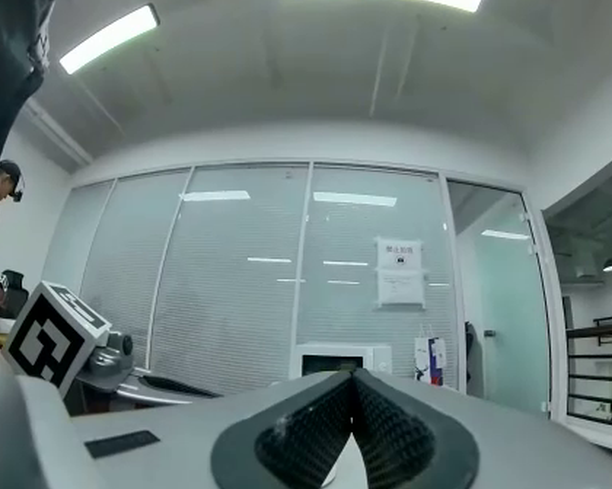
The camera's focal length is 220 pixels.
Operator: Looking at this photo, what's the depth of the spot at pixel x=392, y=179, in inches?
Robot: Roughly 64.4 inches from the viewpoint.
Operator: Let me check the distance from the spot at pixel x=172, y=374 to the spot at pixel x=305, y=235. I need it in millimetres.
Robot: 1352 millimetres or so.
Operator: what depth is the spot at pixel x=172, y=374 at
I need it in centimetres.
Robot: 132.4 centimetres or so.
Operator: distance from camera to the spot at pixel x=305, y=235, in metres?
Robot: Looks like 1.552 metres.
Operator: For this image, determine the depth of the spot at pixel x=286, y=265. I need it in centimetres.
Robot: About 148.6 centimetres from the camera.
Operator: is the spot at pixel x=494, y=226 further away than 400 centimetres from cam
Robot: No
